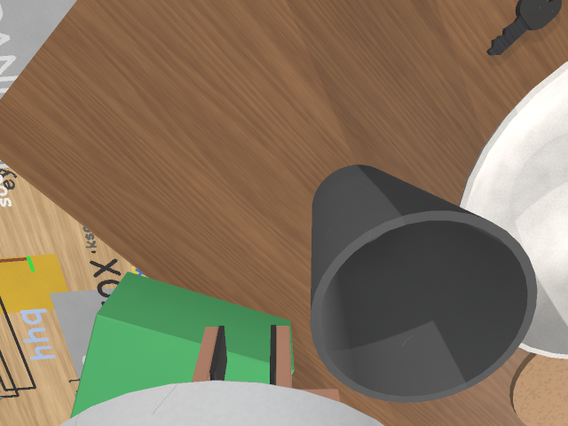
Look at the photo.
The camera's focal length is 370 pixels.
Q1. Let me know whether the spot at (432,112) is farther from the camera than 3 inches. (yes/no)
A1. Yes.

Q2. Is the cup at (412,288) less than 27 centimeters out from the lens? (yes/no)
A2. Yes.

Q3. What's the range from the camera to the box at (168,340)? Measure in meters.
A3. About 0.193 meters.

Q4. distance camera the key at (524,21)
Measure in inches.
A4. About 7.2 inches.

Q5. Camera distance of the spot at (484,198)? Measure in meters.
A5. About 0.208 meters.

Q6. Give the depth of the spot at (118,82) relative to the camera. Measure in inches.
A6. About 7.5 inches.

